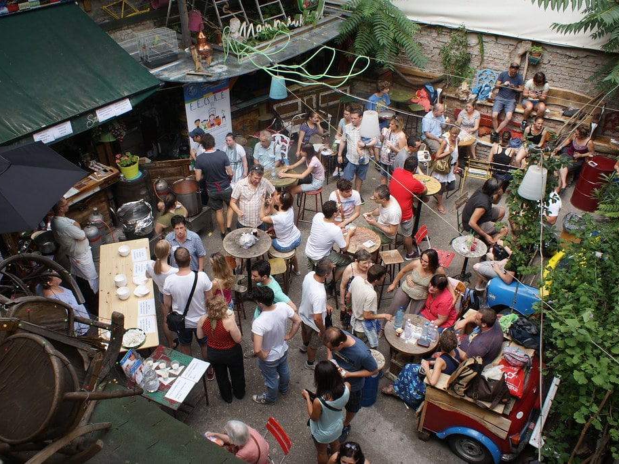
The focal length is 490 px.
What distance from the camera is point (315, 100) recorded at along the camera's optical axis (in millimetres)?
12634

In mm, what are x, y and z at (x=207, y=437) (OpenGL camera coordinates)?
(-949, -1915, -4527)

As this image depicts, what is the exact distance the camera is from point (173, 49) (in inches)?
390

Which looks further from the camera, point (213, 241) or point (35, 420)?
point (213, 241)

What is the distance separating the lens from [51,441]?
255 centimetres

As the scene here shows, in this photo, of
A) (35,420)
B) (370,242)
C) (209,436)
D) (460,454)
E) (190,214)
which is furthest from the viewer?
(190,214)

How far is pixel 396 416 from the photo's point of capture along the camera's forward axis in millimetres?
5980

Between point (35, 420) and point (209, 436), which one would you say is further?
point (209, 436)

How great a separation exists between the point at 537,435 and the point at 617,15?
28.3ft

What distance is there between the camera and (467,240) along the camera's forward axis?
7.53 m

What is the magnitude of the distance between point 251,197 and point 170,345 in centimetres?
253

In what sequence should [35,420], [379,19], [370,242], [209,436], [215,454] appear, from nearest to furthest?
[35,420] < [215,454] < [209,436] < [370,242] < [379,19]

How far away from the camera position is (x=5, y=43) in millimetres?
7916

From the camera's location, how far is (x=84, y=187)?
8244 mm

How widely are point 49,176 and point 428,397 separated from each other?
484cm

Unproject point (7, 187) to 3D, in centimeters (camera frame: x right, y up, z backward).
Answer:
(-313, 46, -498)

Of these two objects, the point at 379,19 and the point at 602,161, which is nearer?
the point at 602,161

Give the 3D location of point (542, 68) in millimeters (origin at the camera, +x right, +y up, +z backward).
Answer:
(5445, 3830, -11595)

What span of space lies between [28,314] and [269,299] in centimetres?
241

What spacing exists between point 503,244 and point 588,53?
6781mm

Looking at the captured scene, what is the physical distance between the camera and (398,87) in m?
13.4

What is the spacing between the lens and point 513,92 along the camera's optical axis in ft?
38.0

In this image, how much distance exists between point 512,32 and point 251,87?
6.25 m
